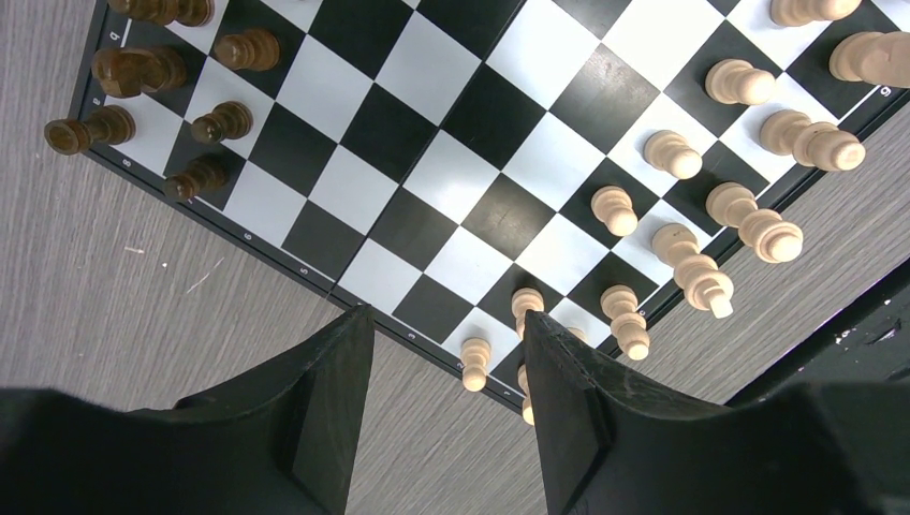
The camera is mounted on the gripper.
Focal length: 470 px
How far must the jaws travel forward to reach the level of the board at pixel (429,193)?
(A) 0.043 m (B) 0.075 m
B
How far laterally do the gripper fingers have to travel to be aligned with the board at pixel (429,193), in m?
Left 0.008 m.
